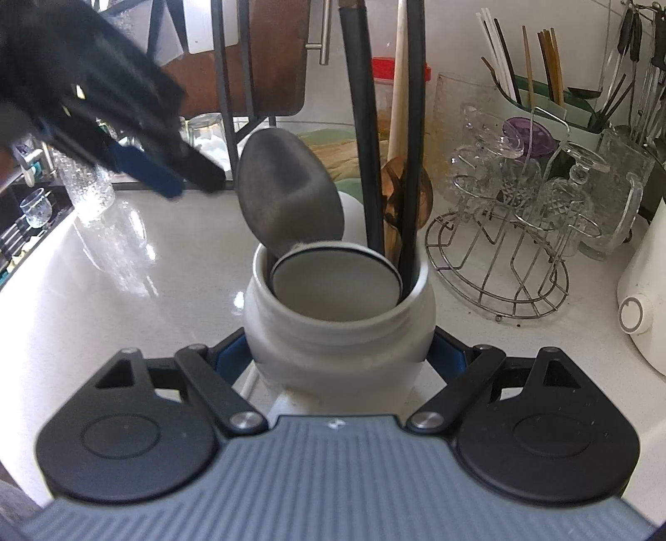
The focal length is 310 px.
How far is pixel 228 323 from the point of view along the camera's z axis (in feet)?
0.776

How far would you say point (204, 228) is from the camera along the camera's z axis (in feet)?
1.080

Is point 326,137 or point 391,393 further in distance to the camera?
point 326,137

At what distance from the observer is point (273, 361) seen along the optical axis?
0.299 ft

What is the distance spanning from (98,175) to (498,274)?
1.774ft

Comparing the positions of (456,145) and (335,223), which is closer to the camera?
(335,223)

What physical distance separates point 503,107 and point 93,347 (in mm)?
504

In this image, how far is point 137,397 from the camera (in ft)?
0.172

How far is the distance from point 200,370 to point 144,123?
0.098m

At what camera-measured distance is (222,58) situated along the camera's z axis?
0.266 meters

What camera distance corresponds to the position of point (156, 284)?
265 millimetres

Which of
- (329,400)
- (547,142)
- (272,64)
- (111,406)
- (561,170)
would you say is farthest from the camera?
(272,64)

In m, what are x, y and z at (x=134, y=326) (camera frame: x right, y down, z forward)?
(-0.183, 0.063, 0.226)

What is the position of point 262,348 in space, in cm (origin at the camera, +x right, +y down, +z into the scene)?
(-2.4, 2.9, 9.3)

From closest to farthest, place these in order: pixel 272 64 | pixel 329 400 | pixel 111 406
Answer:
pixel 111 406
pixel 329 400
pixel 272 64

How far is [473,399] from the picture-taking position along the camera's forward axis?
6.2 centimetres

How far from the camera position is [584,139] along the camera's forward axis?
0.273 metres

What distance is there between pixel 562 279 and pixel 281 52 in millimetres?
441

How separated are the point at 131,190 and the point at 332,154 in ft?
1.105

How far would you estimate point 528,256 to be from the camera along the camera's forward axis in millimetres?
294

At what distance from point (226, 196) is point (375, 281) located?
338 millimetres

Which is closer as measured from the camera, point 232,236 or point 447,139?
point 232,236

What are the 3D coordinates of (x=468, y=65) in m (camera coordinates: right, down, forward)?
(0.188, -0.273, 0.350)
